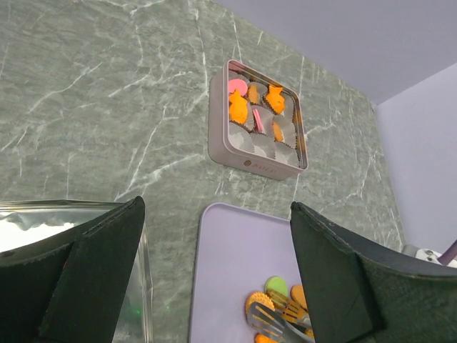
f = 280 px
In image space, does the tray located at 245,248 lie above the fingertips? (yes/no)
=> No.
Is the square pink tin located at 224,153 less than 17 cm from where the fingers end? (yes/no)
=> No.
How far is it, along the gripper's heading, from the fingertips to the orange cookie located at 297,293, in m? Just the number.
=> 0.059
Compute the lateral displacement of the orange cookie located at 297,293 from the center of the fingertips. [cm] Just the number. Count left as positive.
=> -12.0
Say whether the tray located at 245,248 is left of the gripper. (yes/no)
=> No.
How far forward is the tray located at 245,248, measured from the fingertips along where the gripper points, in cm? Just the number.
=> 10.8
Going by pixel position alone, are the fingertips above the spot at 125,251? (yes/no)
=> Yes.
